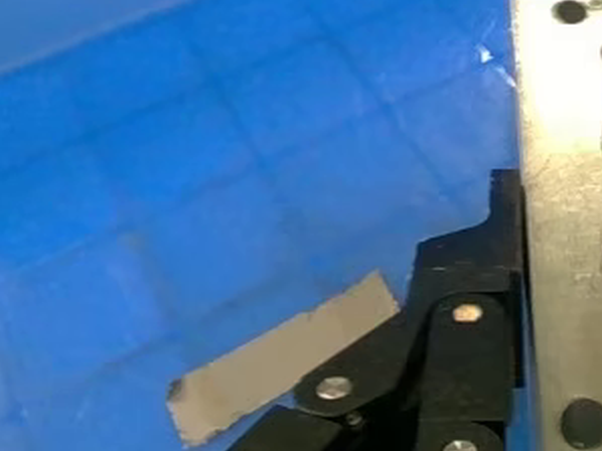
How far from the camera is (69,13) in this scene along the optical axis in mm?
369

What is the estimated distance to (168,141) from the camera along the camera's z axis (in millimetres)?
346

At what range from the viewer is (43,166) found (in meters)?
0.352

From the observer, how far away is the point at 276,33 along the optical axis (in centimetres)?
36.6

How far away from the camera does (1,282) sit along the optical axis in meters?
0.326

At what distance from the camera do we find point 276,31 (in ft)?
1.203

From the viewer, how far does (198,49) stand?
36.9cm
